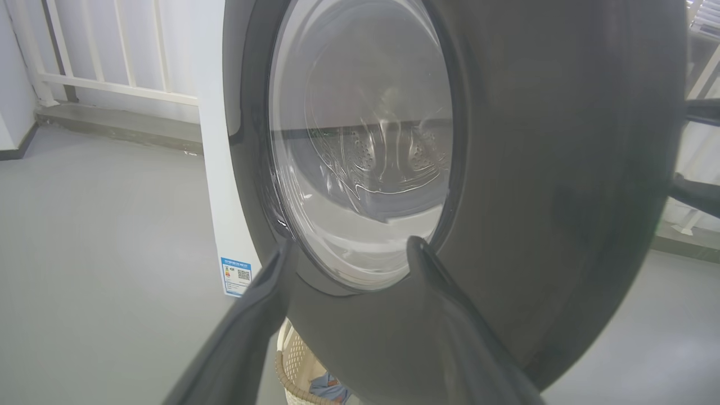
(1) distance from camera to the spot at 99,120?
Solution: 1345 millimetres
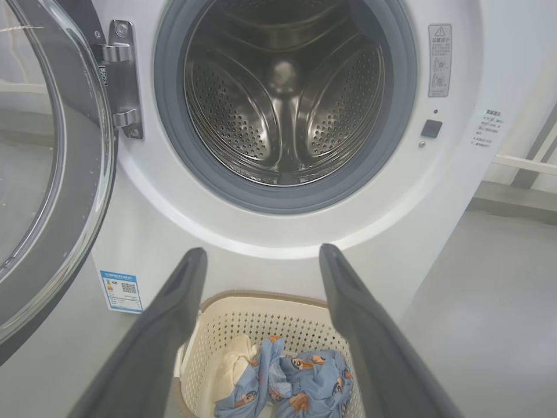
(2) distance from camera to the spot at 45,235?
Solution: 248 millimetres
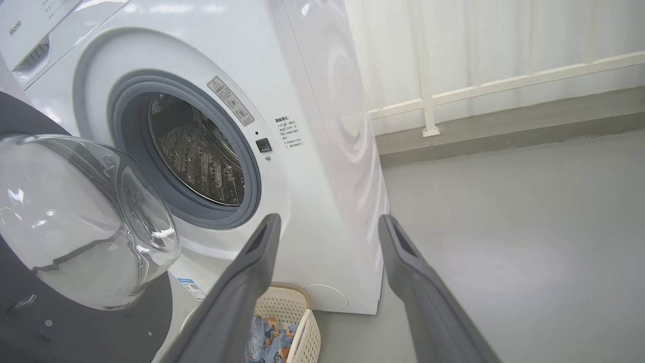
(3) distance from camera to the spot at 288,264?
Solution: 547 millimetres
